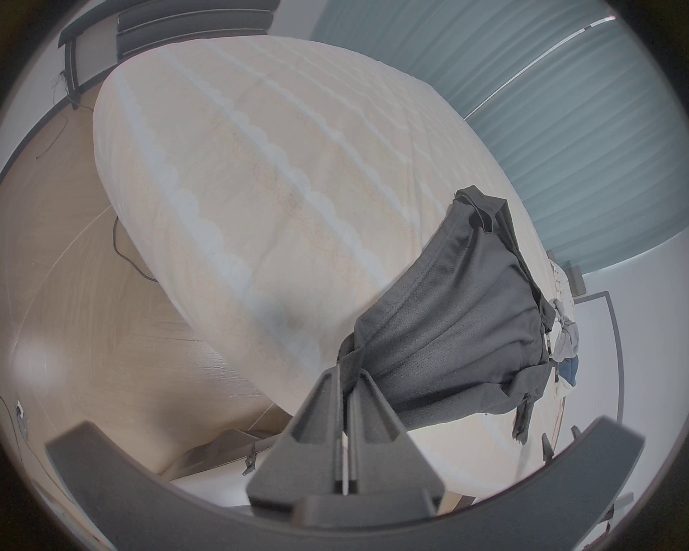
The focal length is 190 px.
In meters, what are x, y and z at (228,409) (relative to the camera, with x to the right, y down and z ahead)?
(-0.293, 0.342, 0.361)

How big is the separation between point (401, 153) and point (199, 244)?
0.240 metres

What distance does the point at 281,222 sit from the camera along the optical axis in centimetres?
11.3

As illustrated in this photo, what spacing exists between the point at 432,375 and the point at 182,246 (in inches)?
7.85

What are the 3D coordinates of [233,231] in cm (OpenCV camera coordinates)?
(-6.5, -2.6, 9.8)

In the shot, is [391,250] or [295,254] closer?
[295,254]

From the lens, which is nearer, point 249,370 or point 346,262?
point 249,370

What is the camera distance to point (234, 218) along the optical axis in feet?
0.328

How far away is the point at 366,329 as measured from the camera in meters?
0.117

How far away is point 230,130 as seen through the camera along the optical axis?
0.110m

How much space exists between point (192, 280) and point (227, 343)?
0.042 m

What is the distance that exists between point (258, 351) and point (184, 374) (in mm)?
473

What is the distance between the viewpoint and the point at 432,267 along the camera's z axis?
0.523ft

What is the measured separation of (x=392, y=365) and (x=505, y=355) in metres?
0.201

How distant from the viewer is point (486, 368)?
6.55 inches

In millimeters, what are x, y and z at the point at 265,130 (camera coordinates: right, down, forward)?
(-66, -123, 125)

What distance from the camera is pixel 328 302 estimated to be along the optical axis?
0.114 m

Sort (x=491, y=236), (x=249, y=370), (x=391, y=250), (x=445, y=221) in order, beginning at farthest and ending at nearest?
(x=491, y=236), (x=445, y=221), (x=391, y=250), (x=249, y=370)

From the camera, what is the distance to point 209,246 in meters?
0.091

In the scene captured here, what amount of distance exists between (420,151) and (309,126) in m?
0.175

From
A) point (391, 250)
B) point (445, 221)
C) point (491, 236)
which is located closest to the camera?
point (391, 250)

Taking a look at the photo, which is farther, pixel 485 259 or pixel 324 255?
pixel 485 259

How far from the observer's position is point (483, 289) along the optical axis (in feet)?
0.578
